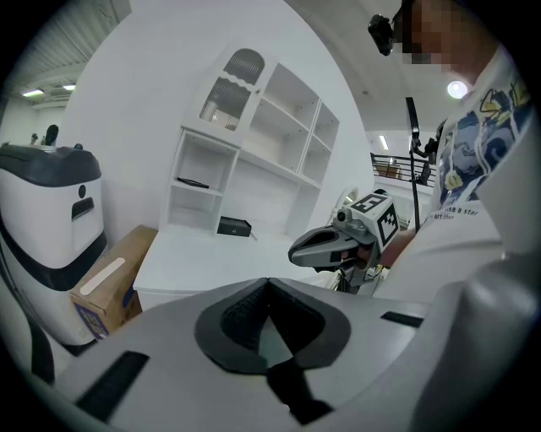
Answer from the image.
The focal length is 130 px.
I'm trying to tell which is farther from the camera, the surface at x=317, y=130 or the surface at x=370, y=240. Comparing the surface at x=317, y=130 with the surface at x=370, y=240, the object at greater depth is the surface at x=317, y=130.
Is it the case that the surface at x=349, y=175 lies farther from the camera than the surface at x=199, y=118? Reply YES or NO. YES
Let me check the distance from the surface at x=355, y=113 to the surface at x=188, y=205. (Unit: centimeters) In the real scene, the surface at x=355, y=113 and the surface at x=188, y=205 are separated by 222.6cm, point to point.
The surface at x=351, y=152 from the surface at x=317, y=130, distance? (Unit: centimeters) Going straight from the surface at x=351, y=152 to the surface at x=317, y=130 covers 70.3cm.
